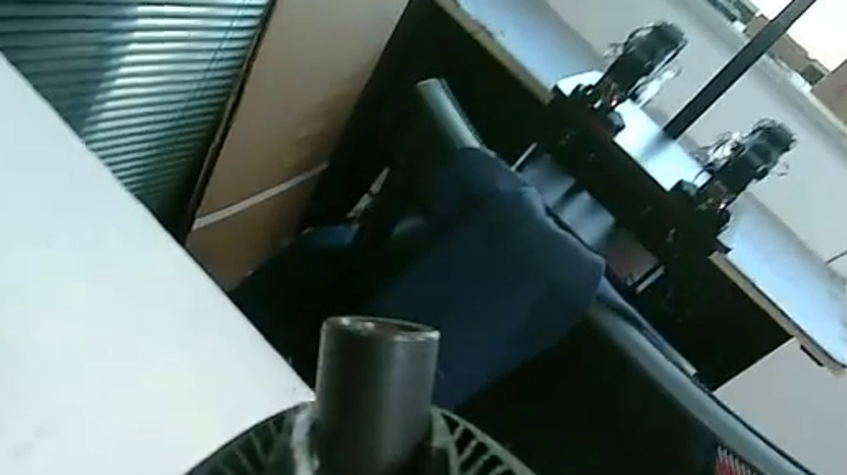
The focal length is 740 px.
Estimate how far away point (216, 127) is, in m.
1.36
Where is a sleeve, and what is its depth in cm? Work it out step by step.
Location: (375, 359)
Edge pixels: (294, 431), (430, 443)
Span in pixels = sqrt((430 - 294)^2 + (443 - 431)^2) = 137 px
Actual span ≈ 2.3 cm
Distance = focal length * actual span / span in pixels = 740 * 2.3 / 137 = 12.4 cm
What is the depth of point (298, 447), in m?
0.12
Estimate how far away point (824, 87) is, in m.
1.77
